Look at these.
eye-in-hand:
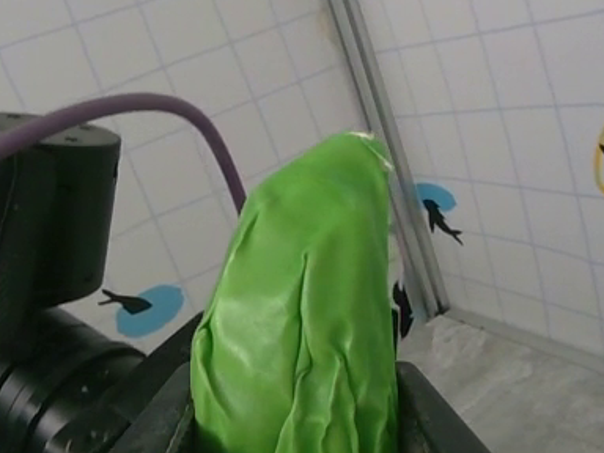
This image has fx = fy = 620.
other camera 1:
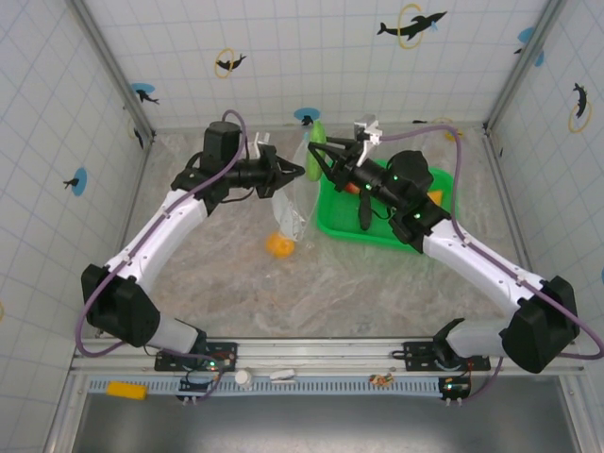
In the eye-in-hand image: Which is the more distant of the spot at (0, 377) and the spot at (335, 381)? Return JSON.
{"answer": "spot at (0, 377)"}
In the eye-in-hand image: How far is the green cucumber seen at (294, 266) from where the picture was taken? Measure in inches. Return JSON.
{"answer_in": 3.4}
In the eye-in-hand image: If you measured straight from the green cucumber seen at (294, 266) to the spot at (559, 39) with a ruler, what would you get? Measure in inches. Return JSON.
{"answer_in": 22.5}
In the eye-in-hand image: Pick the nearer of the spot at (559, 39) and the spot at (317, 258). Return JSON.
{"answer": "spot at (317, 258)"}
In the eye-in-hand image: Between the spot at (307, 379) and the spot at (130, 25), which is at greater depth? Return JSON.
{"answer": "spot at (130, 25)"}
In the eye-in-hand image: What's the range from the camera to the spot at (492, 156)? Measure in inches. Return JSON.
{"answer_in": 28.1}
